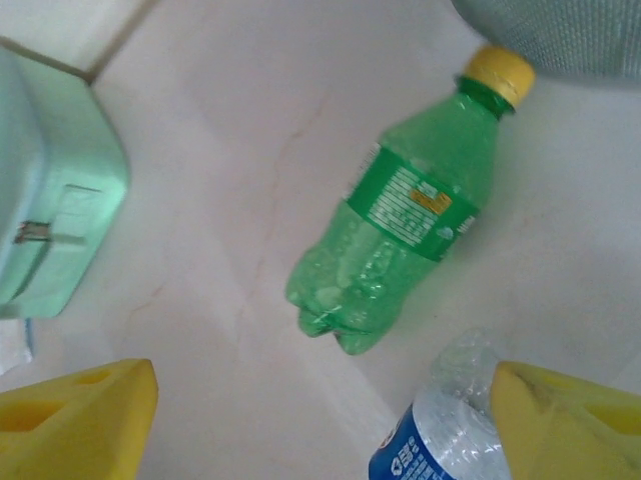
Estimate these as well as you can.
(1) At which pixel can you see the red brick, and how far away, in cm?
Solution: Not in view
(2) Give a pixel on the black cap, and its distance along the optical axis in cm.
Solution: Black cap not visible
